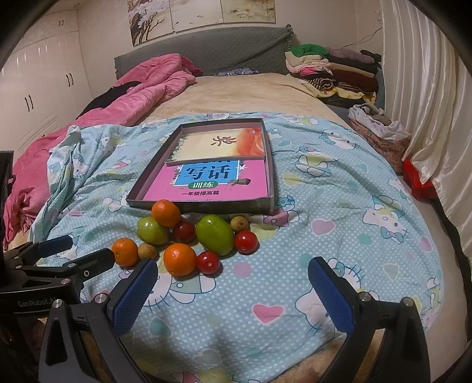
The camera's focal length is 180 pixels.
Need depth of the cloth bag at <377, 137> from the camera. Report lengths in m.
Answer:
It's roughly 0.897 m from the lens.
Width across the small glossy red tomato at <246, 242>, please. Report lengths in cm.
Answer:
roughly 2.7 cm
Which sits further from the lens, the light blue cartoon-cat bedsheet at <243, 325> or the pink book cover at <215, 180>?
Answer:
The more distant is the pink book cover.
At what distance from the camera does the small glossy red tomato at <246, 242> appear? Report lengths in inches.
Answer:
It's about 8.4 in away.
